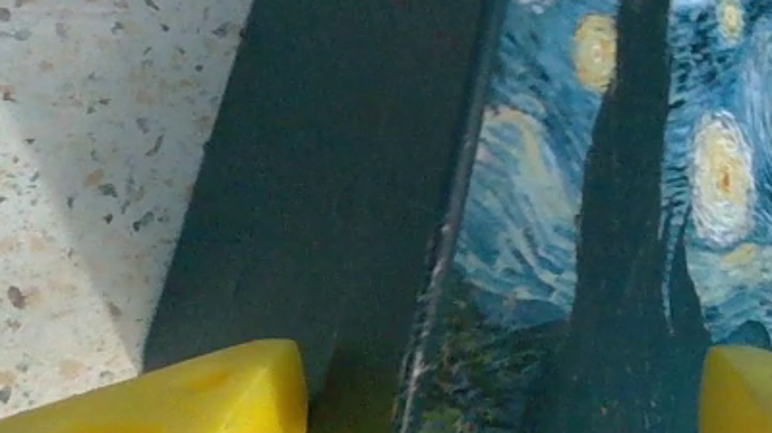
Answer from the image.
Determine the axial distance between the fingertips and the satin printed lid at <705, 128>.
4.4 cm

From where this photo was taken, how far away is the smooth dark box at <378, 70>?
10.7 cm

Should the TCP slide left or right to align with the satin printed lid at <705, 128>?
Right

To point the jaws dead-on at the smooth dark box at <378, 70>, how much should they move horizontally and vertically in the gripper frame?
1.8 cm to the left; 2.9 cm up

